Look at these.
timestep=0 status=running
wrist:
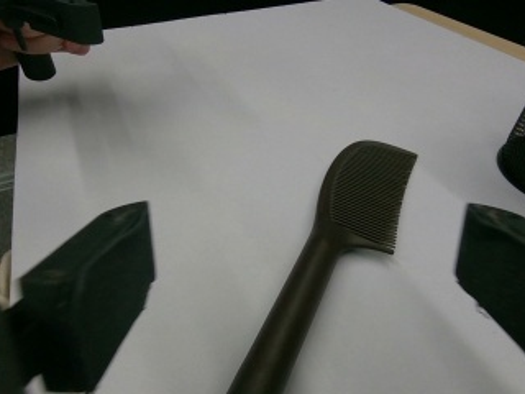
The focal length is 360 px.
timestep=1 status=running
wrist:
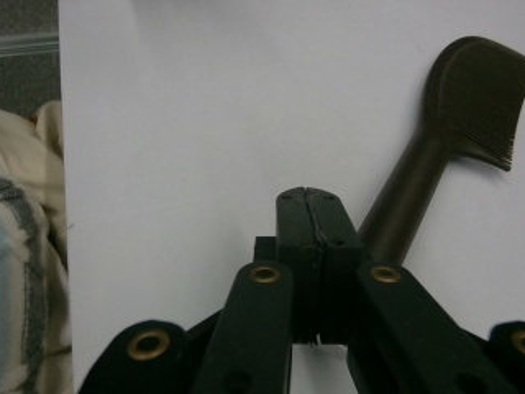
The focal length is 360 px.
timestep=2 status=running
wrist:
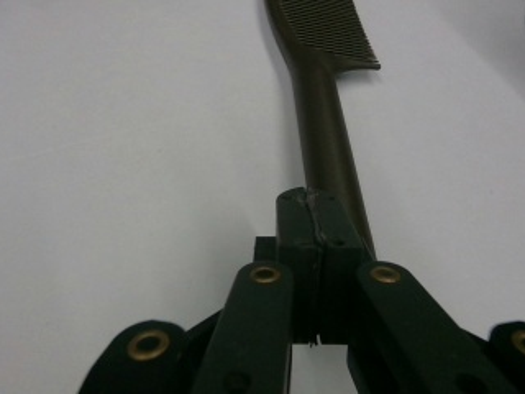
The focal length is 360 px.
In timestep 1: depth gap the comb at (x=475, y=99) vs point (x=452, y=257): 0.043 m
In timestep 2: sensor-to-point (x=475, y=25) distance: 0.205 m
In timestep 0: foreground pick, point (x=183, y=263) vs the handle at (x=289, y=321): the handle at (x=289, y=321)
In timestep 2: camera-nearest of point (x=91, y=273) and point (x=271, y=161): point (x=91, y=273)
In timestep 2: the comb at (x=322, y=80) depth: 0.156 m
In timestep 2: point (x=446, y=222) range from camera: 0.139 m
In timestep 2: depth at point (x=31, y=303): 0.111 m
